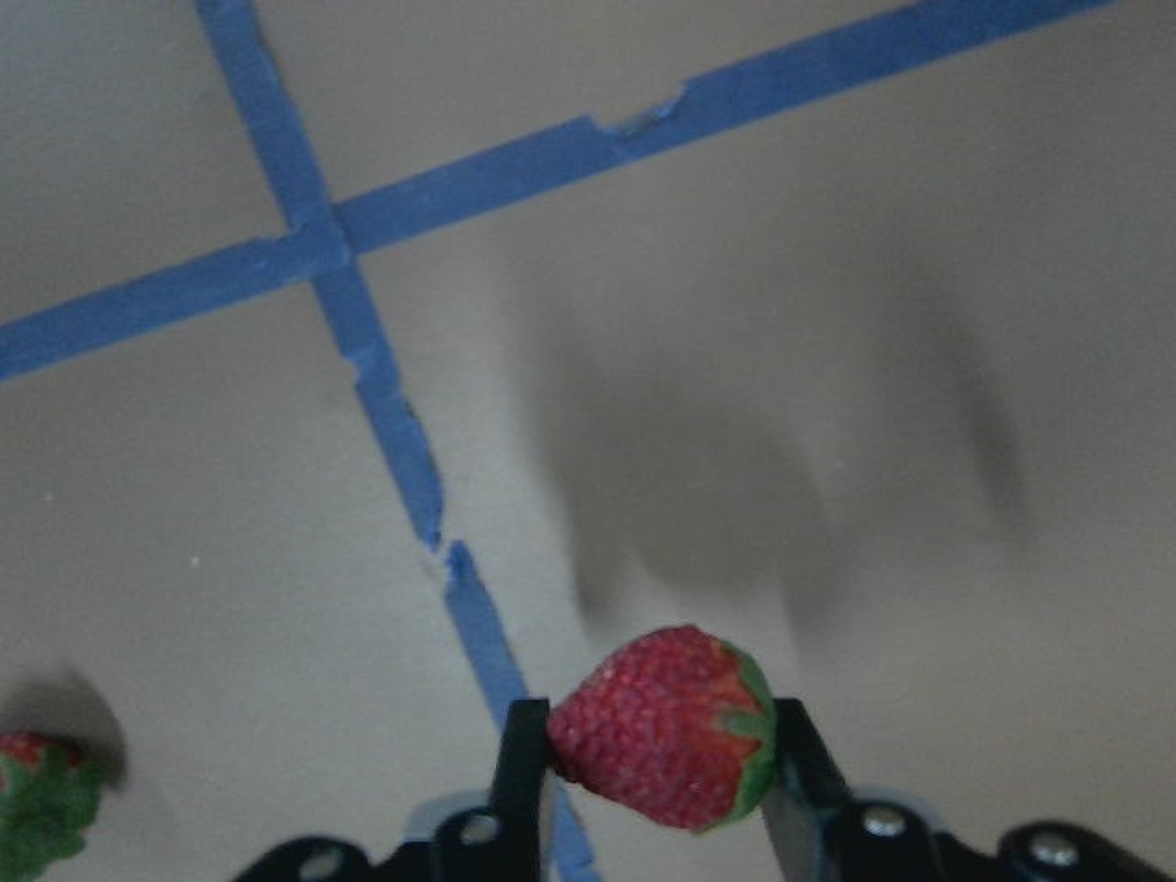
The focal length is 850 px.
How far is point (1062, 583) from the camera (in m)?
0.168
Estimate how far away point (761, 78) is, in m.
0.144
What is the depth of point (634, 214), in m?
0.152
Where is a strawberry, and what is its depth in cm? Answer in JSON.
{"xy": [667, 734], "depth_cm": 13.2}
